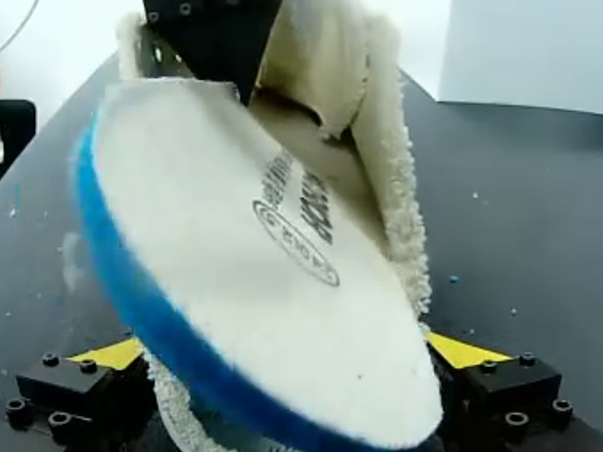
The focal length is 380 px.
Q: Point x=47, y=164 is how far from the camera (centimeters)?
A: 22.6 centimeters.
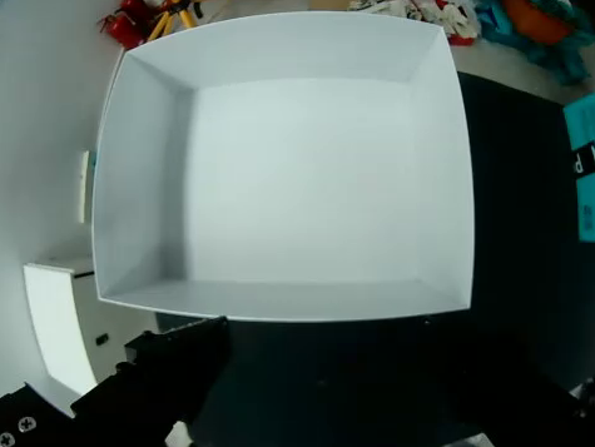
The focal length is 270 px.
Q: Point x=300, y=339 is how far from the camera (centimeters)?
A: 34.3 centimeters.
